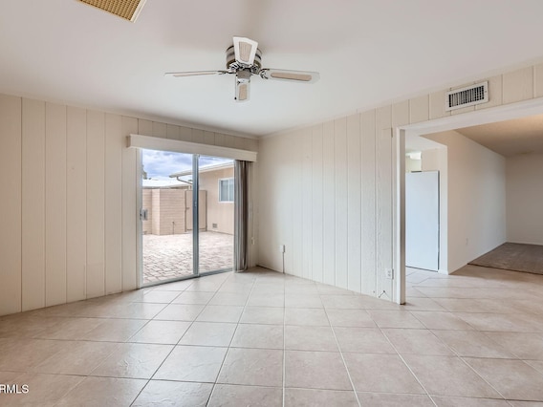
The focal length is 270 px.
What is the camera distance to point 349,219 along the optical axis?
370 centimetres

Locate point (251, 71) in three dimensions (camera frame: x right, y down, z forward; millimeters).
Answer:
(-159, -1060, 2118)

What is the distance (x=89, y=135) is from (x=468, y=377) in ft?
14.8

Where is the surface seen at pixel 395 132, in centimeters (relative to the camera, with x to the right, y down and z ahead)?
(150, -87, 325)

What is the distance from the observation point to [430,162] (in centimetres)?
516

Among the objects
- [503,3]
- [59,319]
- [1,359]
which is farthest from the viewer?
[59,319]

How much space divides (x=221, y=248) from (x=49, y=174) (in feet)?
9.31

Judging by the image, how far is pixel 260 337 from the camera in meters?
2.42

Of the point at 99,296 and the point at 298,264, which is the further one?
the point at 298,264

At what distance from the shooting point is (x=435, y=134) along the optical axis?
4.34 metres

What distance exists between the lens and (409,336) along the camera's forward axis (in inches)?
97.2

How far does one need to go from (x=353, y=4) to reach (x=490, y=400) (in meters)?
2.61

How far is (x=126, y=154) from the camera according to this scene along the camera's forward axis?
11.9 ft

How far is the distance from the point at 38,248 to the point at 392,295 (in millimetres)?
4220

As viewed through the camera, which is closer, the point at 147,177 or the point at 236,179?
the point at 147,177

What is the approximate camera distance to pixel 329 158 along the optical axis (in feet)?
13.0

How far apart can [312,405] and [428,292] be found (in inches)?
110

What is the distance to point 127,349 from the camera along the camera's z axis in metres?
2.22

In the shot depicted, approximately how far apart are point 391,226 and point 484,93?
63.5 inches

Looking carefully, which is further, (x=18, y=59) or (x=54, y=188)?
(x=54, y=188)

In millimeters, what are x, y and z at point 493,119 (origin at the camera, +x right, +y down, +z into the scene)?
(2291, -864, 2781)

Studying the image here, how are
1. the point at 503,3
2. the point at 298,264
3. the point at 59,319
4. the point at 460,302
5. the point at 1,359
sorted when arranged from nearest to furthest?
the point at 503,3 < the point at 1,359 < the point at 59,319 < the point at 460,302 < the point at 298,264

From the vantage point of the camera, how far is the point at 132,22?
164 centimetres
